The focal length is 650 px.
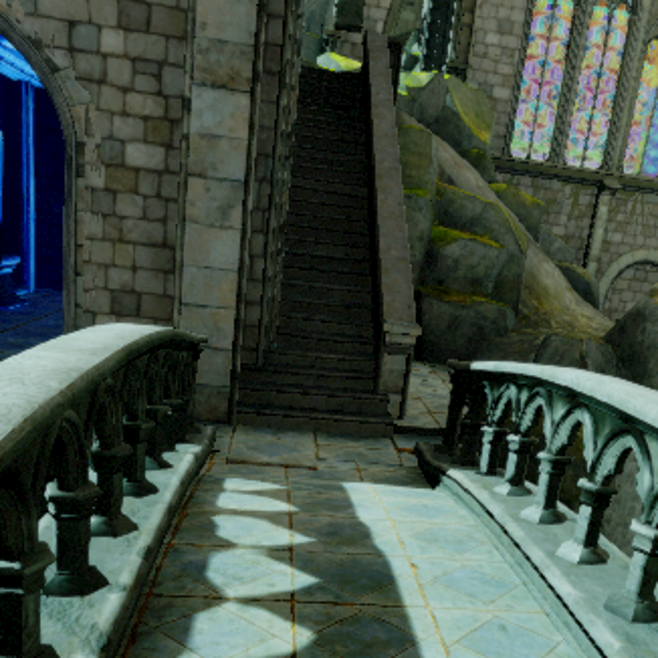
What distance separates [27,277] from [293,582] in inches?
685

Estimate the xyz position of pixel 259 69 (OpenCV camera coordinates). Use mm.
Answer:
(-798, -2998, 8082)

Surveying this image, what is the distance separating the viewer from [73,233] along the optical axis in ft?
30.3

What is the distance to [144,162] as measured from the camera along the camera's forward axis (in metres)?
9.18

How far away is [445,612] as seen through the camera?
3.79m

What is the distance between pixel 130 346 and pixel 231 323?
5060mm

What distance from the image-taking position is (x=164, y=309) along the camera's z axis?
9.49 metres

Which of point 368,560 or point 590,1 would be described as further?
point 590,1

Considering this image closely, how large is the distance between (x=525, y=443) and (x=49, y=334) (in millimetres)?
10941

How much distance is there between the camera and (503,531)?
4.62 metres

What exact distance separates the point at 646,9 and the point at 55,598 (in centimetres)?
2788

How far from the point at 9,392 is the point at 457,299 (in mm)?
12554

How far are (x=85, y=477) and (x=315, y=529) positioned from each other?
7.38 feet

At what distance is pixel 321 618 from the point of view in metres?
3.60

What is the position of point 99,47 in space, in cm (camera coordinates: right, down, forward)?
(-292, -355, 897)

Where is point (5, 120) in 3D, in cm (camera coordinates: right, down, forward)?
(-853, -538, 1834)

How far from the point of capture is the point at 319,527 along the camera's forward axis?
4975 mm

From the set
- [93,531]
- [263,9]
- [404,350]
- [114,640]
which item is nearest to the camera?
[114,640]

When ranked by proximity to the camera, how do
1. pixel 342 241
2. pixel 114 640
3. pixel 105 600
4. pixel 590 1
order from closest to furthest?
pixel 114 640, pixel 105 600, pixel 342 241, pixel 590 1

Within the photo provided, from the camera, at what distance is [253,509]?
5.26 meters

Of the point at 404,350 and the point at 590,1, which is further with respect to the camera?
the point at 590,1

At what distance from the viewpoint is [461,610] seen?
3.83 m
